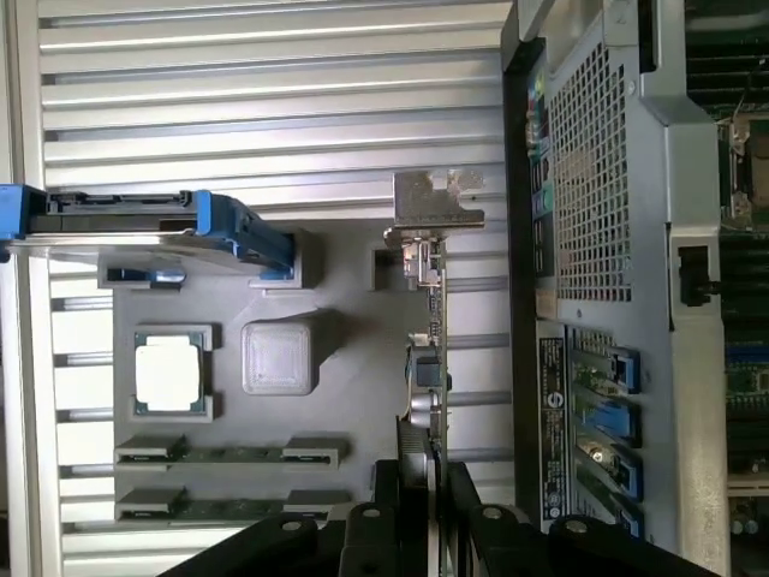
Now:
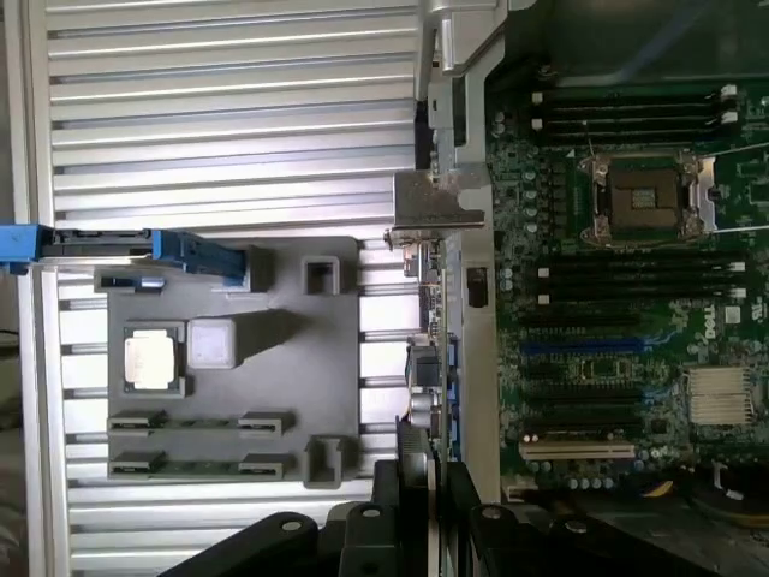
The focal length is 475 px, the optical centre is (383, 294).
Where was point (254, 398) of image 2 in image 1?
[299, 421]
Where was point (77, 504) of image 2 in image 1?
[74, 554]
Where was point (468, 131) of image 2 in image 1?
[660, 51]
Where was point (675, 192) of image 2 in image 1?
out of view
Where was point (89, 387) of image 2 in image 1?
[89, 408]
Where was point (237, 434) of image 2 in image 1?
[280, 467]
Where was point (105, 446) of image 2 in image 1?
[109, 481]
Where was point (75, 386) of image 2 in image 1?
[71, 406]
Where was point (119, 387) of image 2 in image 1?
[128, 408]
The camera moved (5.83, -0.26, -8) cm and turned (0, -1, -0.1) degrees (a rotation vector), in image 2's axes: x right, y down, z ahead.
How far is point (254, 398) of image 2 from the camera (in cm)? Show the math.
Same point in image 1: (299, 421)
Lens distortion: small
Without the rotation = (299, 421) rotated by (0, 1, 0.1) degrees = (307, 420)
Shift in x = 307 - 254 = 53 px
Pixels from centre = 307 - 383 = -76 px
Depth = (focal length * move right - pixels from centre * move ahead) / shift = (475 * 5.83 - (-76) * (-8)) / 53 = (2769.25 - 608) / 53 = 2161.25 / 53 = 40.8 cm
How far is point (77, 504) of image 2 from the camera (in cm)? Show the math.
Same point in image 1: (74, 554)
Lens distortion: small
Without the rotation = (74, 554) rotated by (0, 1, 0.1) degrees = (85, 551)
Shift in y = 551 - 504 = 47 px
Pixels from centre = 551 - 294 = 257 px
Depth = (focal length * move down - pixels from centre * move ahead) / shift = (475 * (-0.26) - 257 * (-8)) / 47 = (-123.5 - (-2056)) / 47 = 1932.5 / 47 = 41.1 cm
